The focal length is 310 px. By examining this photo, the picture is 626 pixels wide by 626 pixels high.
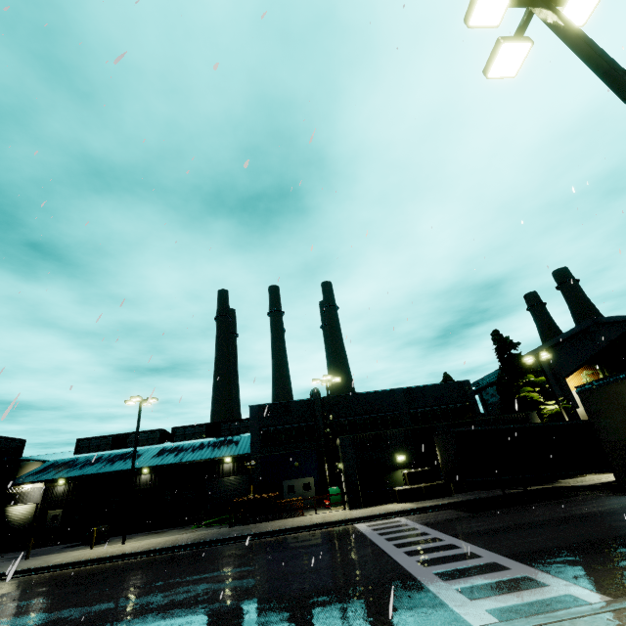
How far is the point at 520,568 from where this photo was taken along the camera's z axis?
8.18 metres

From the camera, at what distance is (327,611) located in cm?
726

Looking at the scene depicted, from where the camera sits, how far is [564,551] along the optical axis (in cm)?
902

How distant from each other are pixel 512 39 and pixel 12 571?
34.2 ft

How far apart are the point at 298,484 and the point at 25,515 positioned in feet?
97.0

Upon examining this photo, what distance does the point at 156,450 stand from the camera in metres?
36.8

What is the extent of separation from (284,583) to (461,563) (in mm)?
5352

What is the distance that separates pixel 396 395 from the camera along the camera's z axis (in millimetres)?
34688

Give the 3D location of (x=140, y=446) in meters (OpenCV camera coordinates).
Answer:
(-22.49, 17.40, 40.78)

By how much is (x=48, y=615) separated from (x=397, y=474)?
68.4ft

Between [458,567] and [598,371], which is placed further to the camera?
[598,371]

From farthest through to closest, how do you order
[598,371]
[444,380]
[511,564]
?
[444,380], [598,371], [511,564]

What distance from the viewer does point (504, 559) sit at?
29.5ft

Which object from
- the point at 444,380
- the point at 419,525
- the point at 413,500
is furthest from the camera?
the point at 444,380

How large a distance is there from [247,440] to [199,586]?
27.3 meters

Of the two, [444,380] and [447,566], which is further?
[444,380]

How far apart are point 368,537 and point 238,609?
26.7 ft

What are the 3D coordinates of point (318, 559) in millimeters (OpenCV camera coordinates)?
(202, 9296, 11781)

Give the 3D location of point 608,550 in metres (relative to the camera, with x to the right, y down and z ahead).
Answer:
(8.14, 6.52, 8.61)

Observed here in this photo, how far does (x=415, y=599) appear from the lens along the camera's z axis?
23.9ft

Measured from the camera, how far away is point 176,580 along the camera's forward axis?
11711 millimetres

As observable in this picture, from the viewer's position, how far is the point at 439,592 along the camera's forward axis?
7.45 m
